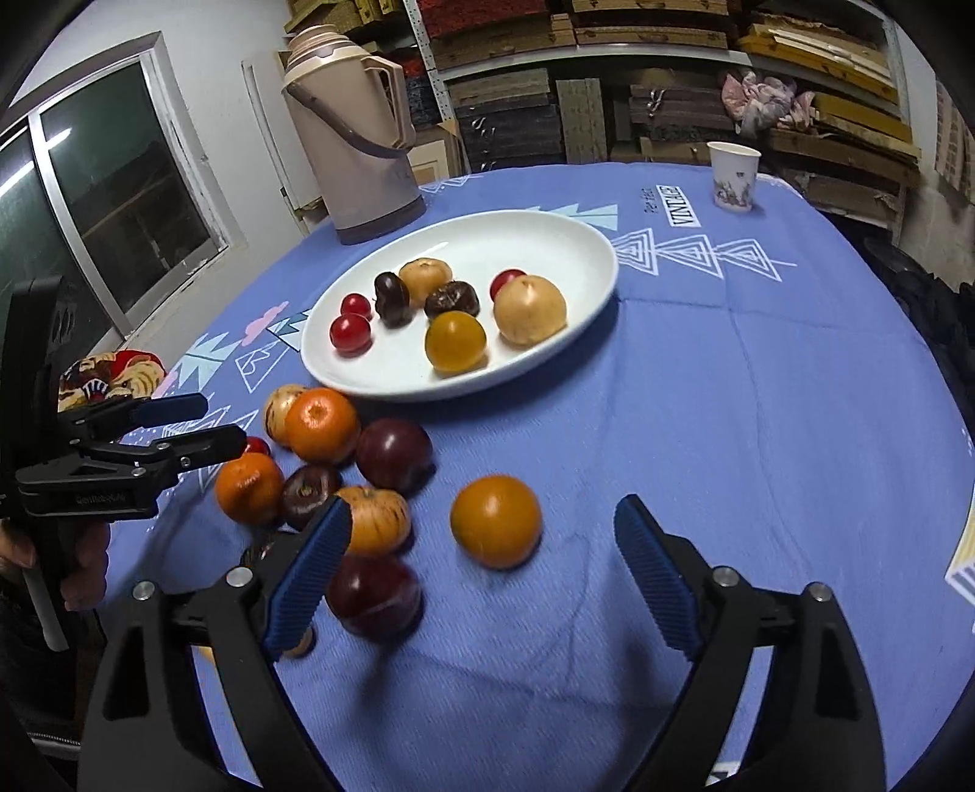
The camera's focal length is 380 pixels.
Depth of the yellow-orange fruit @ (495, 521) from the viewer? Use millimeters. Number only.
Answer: 139
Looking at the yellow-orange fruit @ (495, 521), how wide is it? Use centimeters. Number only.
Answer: 4
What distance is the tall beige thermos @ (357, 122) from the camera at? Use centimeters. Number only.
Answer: 40
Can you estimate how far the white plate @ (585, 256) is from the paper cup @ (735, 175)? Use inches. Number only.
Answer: 11
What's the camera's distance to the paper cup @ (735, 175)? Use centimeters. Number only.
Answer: 31
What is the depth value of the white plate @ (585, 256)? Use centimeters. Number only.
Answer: 28
